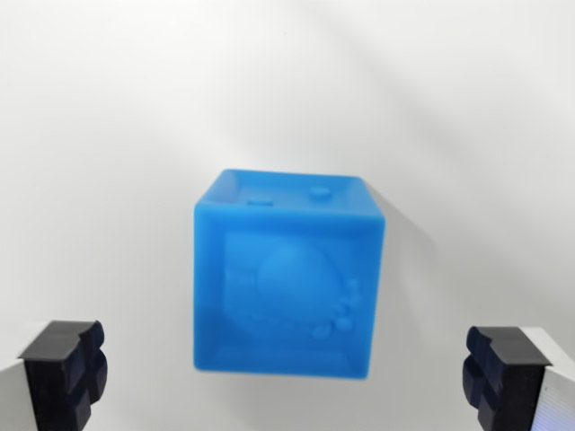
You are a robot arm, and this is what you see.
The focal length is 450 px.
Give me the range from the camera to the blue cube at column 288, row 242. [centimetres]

13.2 cm or so.

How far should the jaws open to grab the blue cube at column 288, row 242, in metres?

Looks like 0.053 m.

